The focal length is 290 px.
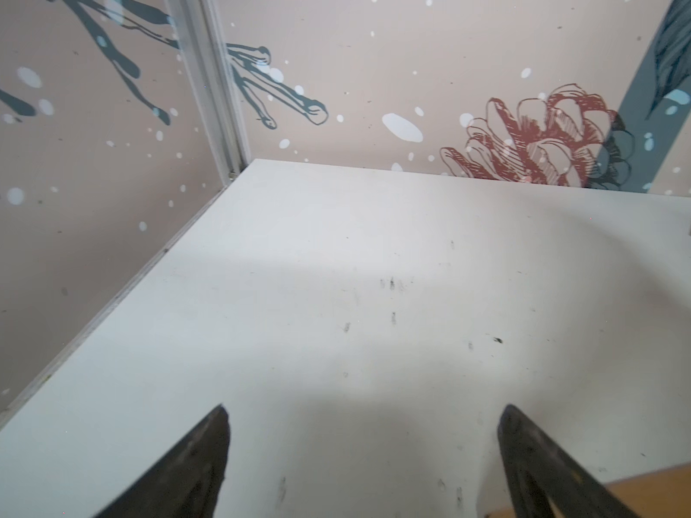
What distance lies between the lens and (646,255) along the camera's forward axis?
280 mm

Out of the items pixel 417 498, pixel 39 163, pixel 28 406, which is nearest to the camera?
pixel 417 498

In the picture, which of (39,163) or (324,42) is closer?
(39,163)

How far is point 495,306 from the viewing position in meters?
0.242

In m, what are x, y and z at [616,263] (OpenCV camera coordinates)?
(0.266, 0.005, 0.270)

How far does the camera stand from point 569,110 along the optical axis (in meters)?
0.370

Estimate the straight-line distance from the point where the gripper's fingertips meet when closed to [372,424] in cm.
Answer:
9.9

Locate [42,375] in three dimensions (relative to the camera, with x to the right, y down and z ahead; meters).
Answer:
(-0.265, 0.096, 0.272)

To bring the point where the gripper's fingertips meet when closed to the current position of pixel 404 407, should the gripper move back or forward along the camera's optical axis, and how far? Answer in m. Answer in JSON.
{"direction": "forward", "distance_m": 0.092}

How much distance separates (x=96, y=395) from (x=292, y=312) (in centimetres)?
13.9

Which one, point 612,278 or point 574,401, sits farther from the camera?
point 612,278

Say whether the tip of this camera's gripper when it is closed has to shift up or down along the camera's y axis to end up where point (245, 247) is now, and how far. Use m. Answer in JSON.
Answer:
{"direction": "up", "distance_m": 0.060}

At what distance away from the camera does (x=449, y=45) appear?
0.355m

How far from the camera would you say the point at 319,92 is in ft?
1.372

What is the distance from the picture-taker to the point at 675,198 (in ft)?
1.181

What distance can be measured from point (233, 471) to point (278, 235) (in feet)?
0.682

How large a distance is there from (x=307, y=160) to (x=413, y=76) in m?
0.201

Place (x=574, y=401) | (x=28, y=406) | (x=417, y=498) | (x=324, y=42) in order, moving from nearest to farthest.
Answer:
(x=417, y=498) < (x=574, y=401) < (x=28, y=406) < (x=324, y=42)

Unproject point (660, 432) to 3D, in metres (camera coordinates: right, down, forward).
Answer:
(0.188, 0.097, 0.164)

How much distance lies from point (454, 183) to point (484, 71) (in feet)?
0.447

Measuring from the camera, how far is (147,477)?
0.070 meters

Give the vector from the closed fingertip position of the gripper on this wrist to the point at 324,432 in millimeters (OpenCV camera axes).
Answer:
(-18, 52, 87)

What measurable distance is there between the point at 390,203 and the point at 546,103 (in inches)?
9.74

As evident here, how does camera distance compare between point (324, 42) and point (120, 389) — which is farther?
point (324, 42)

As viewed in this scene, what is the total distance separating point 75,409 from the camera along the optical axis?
0.204 meters

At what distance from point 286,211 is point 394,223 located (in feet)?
0.433

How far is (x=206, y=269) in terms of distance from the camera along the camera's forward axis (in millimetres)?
293
